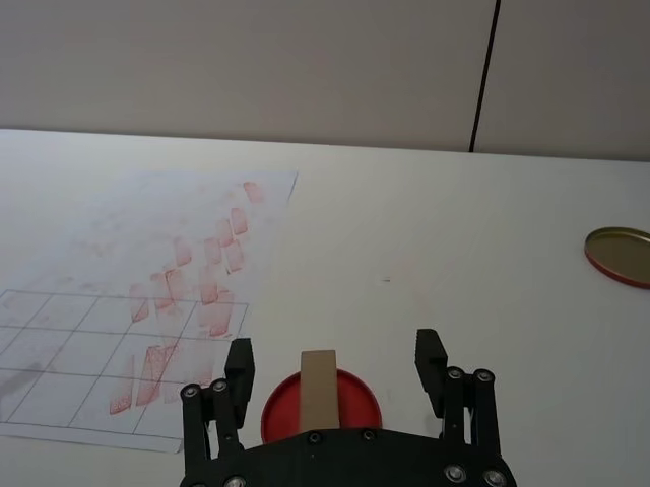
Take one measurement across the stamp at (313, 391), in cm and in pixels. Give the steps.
Real span ≈ 1.9 cm
Edge pixels: (300, 391), (337, 391)
Apparent span = 337 - 300 = 37 px
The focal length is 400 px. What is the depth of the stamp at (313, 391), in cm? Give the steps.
Depth = focal length × real span / apparent span = 400 × 1.9 / 37 = 20.5 cm
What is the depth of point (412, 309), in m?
0.29
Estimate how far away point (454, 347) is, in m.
0.26
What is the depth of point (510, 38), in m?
0.37
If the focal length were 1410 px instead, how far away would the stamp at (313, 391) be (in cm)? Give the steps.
Depth = focal length × real span / apparent span = 1410 × 1.9 / 37 = 72.4 cm
